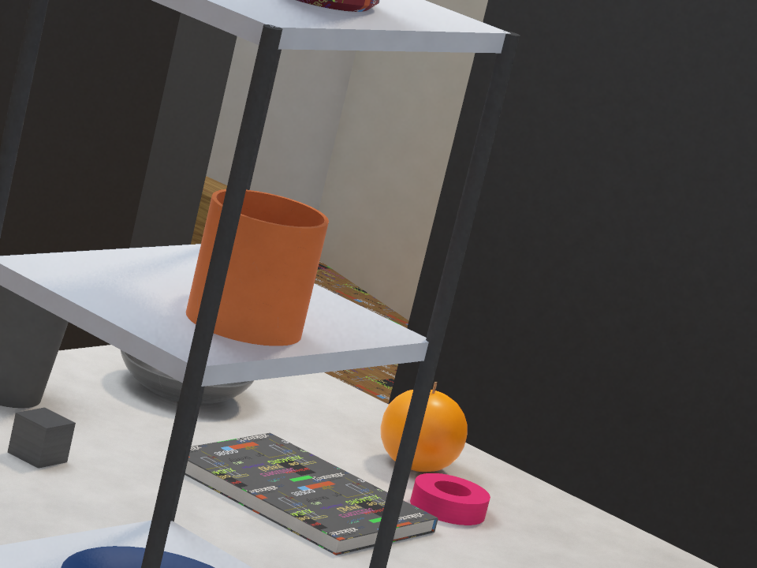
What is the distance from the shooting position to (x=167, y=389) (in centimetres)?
236.9

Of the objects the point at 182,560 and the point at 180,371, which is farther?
the point at 182,560

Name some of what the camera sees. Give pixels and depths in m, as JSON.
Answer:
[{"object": "cube", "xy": [41, 437], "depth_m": 2.160}]

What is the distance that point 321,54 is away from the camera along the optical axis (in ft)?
20.551

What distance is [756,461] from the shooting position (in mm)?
2614

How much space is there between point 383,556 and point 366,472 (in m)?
0.393

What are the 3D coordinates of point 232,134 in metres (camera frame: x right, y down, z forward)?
(-0.331, -0.339, 6.213)

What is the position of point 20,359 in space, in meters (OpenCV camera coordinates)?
(-0.296, 0.062, 2.268)

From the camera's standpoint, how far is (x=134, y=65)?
4.006 m

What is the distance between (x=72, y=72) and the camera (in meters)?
4.089

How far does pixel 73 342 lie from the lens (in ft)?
13.525

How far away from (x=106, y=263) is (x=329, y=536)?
351 millimetres

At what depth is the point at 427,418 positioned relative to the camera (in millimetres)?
2335

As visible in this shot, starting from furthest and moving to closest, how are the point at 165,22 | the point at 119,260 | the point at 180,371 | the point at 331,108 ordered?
the point at 331,108 → the point at 165,22 → the point at 119,260 → the point at 180,371

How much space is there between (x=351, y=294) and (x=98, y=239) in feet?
7.023

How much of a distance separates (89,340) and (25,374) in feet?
6.004

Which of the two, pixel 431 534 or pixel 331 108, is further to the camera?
pixel 331 108

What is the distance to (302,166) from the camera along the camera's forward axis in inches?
249.84
